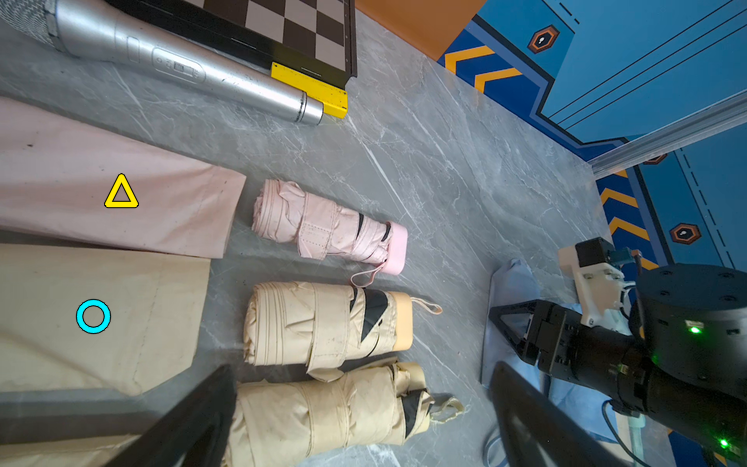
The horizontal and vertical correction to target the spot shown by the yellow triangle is 0.18 m left and 0.03 m up.
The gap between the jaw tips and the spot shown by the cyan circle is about 0.17 m.
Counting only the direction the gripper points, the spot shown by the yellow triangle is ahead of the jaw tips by 0.12 m.
